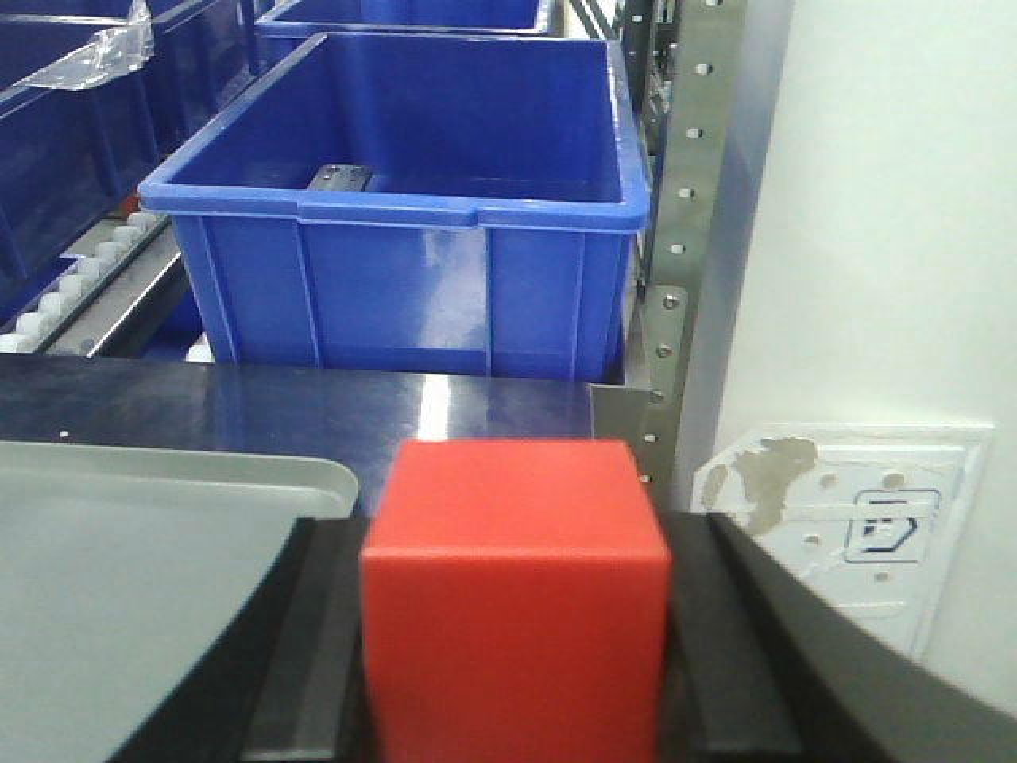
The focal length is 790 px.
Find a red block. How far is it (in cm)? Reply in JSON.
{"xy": [510, 619], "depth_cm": 8.2}
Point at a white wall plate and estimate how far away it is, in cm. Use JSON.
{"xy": [857, 526], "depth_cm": 89.0}
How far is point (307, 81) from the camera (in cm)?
83.3
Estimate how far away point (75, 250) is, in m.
0.842
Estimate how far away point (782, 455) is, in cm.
85.2
